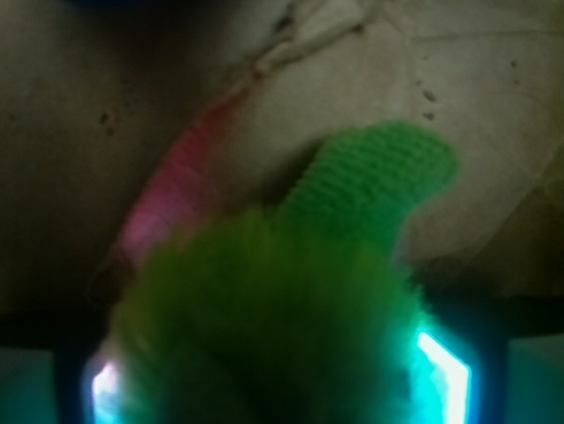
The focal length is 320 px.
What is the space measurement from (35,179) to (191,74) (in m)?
0.03

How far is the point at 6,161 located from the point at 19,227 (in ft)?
0.04

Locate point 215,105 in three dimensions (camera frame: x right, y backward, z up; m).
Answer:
(-0.012, -0.055, 0.018)

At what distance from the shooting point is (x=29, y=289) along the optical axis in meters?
0.06

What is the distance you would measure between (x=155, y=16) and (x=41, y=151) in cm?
3.0

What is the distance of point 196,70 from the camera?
5.3 centimetres

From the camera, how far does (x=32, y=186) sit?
0.05 meters

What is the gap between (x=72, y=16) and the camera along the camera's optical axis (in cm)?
4.5

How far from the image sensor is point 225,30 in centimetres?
5.2

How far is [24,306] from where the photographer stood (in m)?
0.06

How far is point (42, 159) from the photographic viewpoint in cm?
5.1

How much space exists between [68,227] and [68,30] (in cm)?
3.4

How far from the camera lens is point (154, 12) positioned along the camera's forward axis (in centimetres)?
4.8

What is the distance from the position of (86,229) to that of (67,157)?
1.4cm

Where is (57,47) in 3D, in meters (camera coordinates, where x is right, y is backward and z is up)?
(-0.035, -0.046, 0.026)

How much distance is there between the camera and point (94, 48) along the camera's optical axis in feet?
0.16

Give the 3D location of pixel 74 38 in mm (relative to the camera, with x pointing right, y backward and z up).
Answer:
(-33, -46, 28)
